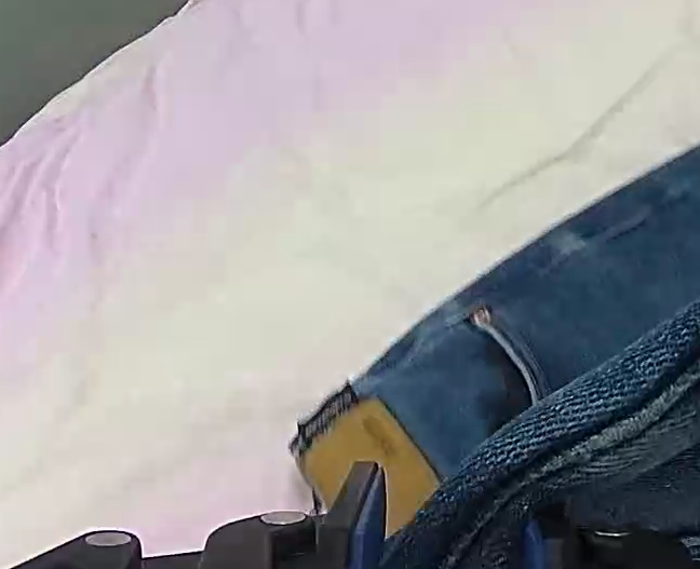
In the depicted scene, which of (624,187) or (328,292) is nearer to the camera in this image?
(624,187)

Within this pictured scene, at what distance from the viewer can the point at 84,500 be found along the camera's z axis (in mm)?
458

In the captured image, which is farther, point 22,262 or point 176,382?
point 22,262

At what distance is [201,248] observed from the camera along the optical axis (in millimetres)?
537

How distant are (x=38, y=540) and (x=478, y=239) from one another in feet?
1.076

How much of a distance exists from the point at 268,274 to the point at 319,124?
128 millimetres

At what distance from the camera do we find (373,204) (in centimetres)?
48.1

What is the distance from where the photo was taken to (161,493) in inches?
17.03

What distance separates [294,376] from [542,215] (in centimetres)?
16.0

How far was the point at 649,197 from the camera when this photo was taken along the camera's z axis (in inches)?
14.51

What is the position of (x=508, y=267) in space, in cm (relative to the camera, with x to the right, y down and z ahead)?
(7.6, -0.8, 37.8)

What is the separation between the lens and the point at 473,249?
1.390 ft

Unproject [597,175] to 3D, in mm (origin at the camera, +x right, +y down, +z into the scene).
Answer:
(132, -59, 408)

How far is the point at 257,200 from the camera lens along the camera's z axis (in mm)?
536

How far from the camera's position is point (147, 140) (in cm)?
65.3

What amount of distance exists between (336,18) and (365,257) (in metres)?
0.265

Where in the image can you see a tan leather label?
(371, 452)
